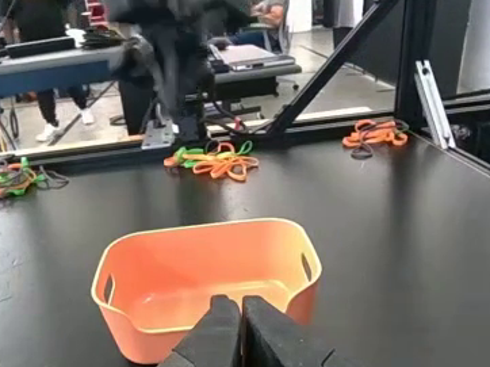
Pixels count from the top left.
how far forward along the tool axis is the orange basket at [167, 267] relative to the finger tips
Roughly is fine. Answer in a sentence.
That'd be 244 mm.
Relative to my fingertips, how far to the side is the orange basket? Roughly is fine. Tell me briefly.
Estimate: 39 mm left.
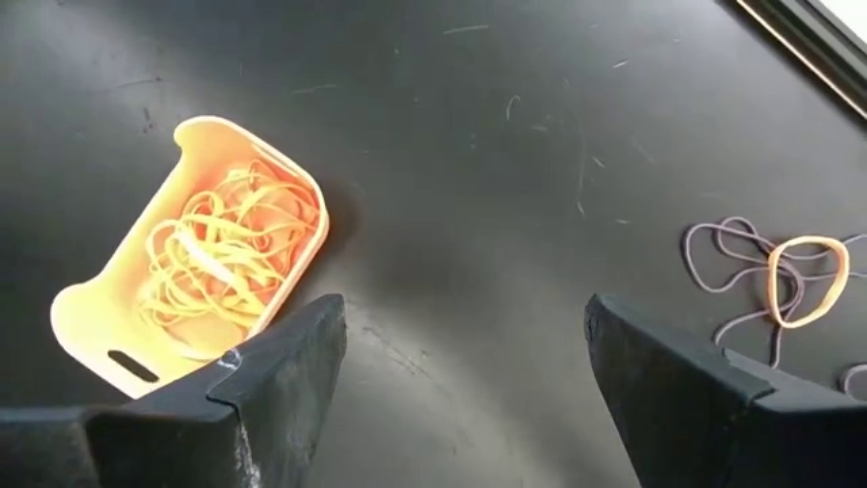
how far forward along the tool axis is the shallow orange plastic basket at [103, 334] relative to the finger tips
Roughly is fine. Answer in a sentence.
That'd be 129 mm.
Relative to my fingertips, how far to the side is the shallow orange plastic basket? Roughly is fine. Tell me briefly.
Estimate: 208 mm left.
